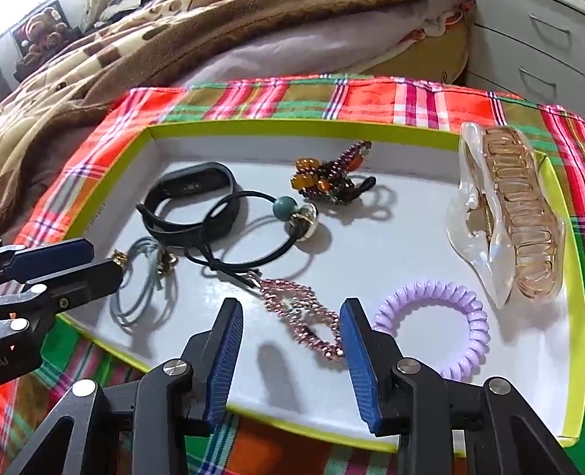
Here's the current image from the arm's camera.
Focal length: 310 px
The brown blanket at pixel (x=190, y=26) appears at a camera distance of 0.40 m.
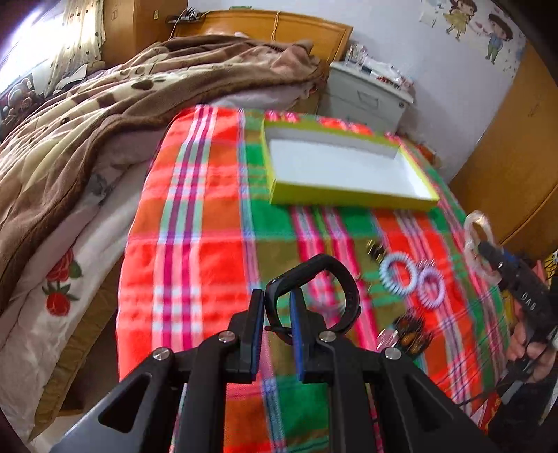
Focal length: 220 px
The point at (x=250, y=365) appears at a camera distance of 0.06 m.
